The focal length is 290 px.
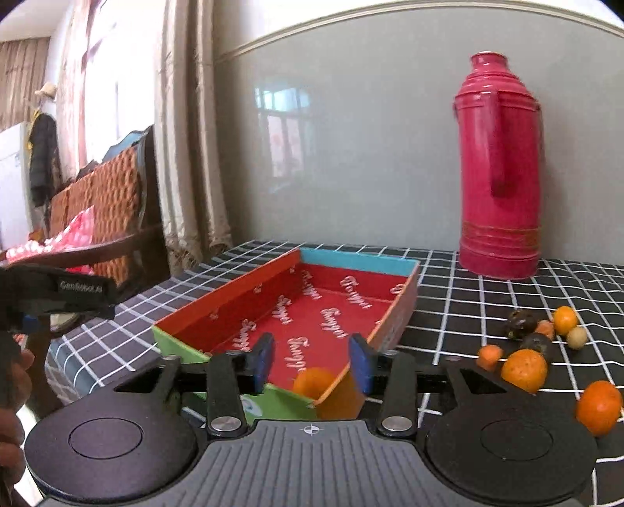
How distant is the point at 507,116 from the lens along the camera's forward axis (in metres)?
0.289

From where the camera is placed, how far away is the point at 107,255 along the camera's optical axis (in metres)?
0.597

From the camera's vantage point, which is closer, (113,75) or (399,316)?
(399,316)

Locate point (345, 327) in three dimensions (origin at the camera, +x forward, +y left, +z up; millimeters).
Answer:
(301, -36, -60)

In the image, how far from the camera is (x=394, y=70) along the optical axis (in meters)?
0.467

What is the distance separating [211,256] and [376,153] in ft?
1.526

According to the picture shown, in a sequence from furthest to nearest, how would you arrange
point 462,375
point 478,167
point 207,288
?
point 207,288, point 478,167, point 462,375

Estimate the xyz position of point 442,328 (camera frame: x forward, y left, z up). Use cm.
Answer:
(28.2, -13.9, -6.1)

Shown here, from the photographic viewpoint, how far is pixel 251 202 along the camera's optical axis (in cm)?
72.5

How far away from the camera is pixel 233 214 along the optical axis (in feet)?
2.516

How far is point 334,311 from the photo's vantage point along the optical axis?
1.099 ft

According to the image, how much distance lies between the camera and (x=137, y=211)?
2.422 ft

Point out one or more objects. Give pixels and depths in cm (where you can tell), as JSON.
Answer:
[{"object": "tall red thermos", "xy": [500, 171], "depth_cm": 30.5}, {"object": "red-lined box", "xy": [249, 294], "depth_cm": 31.9}, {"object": "orange", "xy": [318, 382]}]

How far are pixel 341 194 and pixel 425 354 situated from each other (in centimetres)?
43.5

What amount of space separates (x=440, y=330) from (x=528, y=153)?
0.286 m

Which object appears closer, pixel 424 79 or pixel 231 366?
pixel 231 366

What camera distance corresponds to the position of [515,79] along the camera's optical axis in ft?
0.923

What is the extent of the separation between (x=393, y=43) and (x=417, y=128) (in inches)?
7.81
